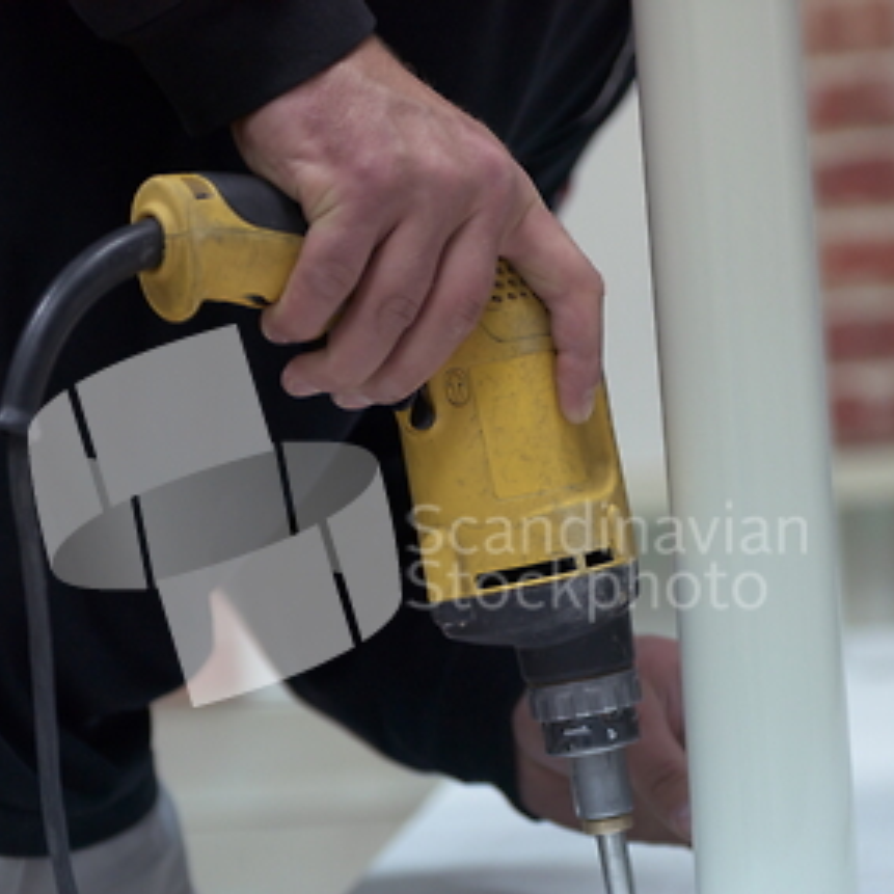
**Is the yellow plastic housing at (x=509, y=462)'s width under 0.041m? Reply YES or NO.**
NO.

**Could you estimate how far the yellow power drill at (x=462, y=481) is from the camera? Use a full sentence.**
The camera is separated from the yellow power drill at (x=462, y=481) by 84.3cm.

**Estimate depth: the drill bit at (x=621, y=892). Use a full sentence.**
The drill bit at (x=621, y=892) has a depth from the camera of 85.7cm.

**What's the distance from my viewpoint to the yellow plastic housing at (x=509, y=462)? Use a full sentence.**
From the viewpoint of this photo, the yellow plastic housing at (x=509, y=462) is 83.8cm away.

